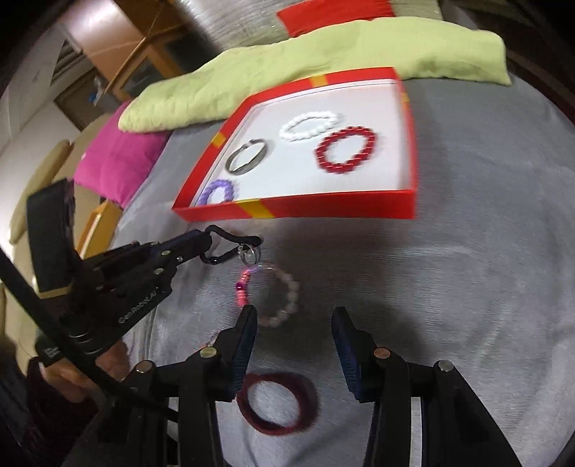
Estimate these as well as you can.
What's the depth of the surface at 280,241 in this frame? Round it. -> 0.18 meters.
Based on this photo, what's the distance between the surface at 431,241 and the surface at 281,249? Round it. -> 0.11 meters.
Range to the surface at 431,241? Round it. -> 0.13 meters.
